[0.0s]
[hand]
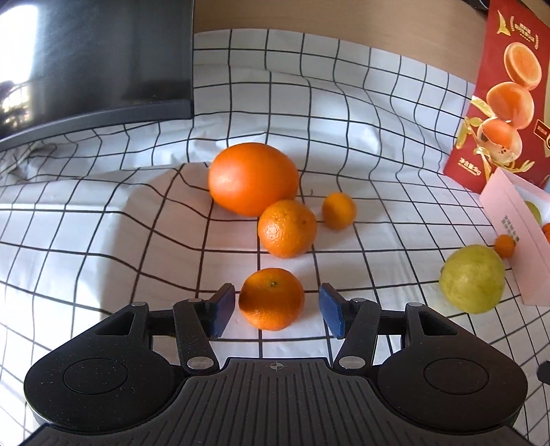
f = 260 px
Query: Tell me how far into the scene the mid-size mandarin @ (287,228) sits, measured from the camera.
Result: 7.5 inches.
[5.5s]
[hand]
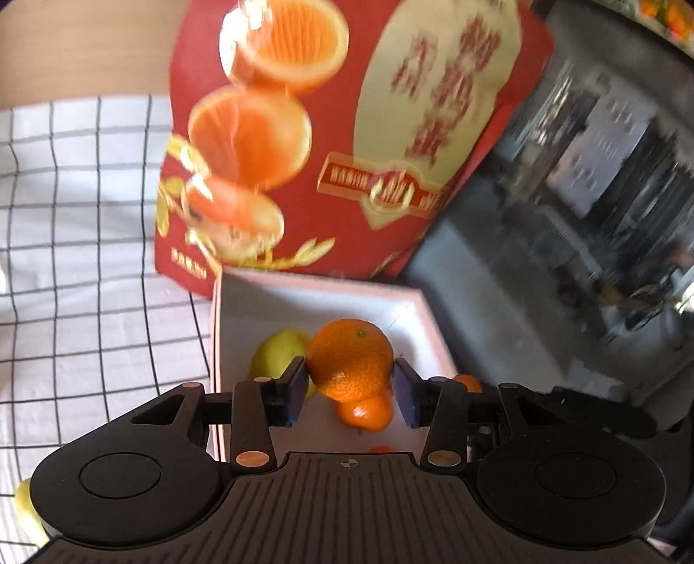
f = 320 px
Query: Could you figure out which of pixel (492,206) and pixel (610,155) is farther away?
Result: Pixel (492,206).
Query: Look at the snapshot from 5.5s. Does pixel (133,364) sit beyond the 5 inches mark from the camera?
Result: Yep.
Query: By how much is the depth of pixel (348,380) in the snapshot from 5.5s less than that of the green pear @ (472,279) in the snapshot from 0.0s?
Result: 0.9 inches.
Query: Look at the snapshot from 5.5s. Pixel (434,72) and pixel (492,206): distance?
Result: 8.3 inches.
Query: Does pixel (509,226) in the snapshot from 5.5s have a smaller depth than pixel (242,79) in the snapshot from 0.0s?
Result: Nope.
